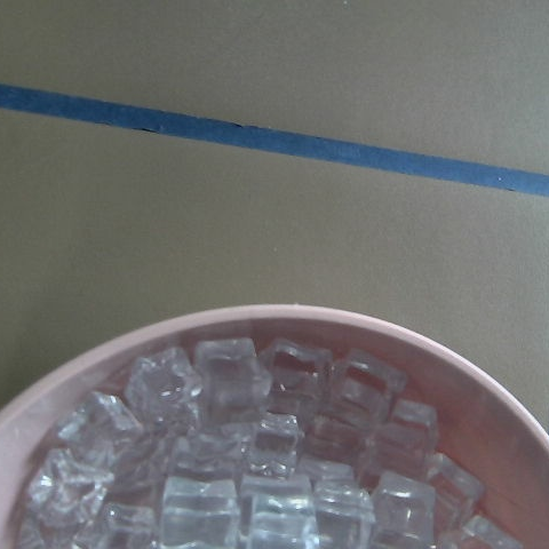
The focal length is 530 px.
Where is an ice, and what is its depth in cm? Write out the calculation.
Position in the image: (200, 515)
Edge pixels: (161, 512), (238, 512)
Span in pixels = 238 - 161 = 77 px
True span ~ 2.6 cm
Distance = focal length * true span / span in pixels = 530 * 2.6 / 77 = 17.9 cm
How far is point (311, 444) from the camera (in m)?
0.196
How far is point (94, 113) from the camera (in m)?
0.229
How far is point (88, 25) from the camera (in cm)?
22.9
